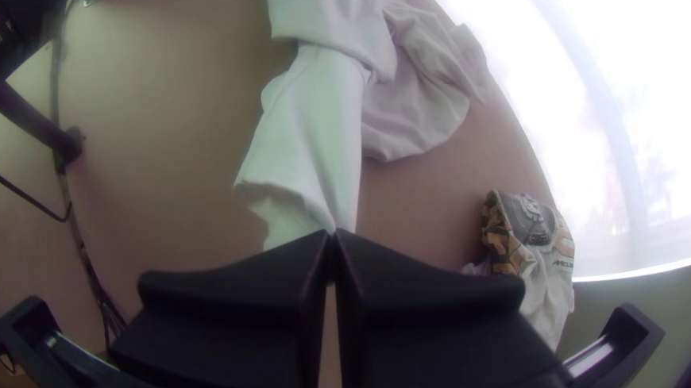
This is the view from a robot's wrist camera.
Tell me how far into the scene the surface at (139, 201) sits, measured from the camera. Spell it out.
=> Ten inches
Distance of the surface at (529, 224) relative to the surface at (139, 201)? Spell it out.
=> Twenty-one inches
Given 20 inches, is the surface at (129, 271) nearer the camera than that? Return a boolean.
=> True
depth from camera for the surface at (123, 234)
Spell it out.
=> Nine inches
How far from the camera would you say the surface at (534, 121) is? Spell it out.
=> Twenty-five inches
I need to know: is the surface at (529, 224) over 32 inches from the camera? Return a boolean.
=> False
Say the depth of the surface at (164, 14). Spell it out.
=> Eleven inches
